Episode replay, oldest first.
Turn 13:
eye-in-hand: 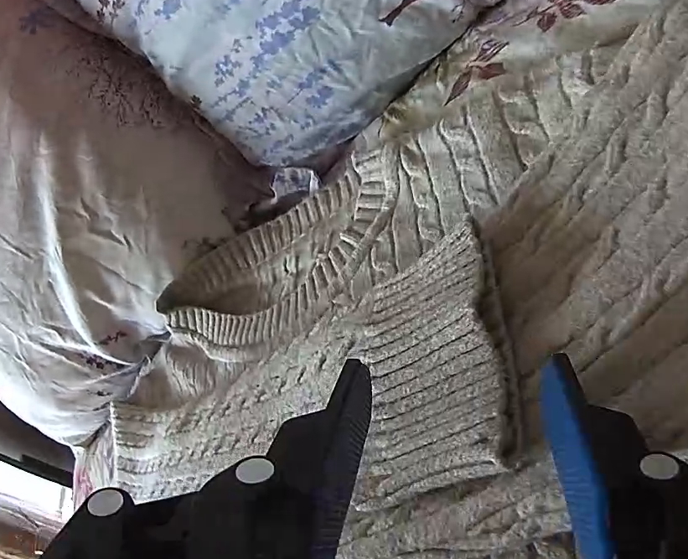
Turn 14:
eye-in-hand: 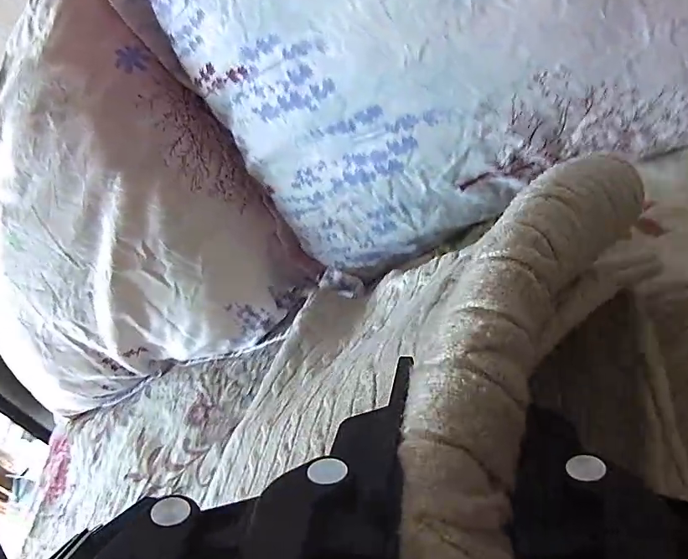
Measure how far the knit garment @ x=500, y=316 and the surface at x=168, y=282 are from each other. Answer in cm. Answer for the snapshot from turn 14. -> 32
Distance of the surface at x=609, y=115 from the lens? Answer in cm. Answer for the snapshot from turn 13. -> 14
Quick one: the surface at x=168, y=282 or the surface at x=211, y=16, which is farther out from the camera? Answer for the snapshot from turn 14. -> surface at x=168, y=282
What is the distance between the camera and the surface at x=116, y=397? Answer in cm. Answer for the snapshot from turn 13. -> 51
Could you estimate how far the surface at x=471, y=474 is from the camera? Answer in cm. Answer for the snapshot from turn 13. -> 13
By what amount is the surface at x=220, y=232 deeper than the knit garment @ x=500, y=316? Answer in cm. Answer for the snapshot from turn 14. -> 26
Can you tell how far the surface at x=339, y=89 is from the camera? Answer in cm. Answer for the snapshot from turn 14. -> 25
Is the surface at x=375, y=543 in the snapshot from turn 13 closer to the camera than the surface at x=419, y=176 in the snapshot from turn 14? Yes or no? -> yes
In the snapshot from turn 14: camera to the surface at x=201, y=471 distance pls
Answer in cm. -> 36
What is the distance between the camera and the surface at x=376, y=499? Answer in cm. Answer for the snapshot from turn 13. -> 16
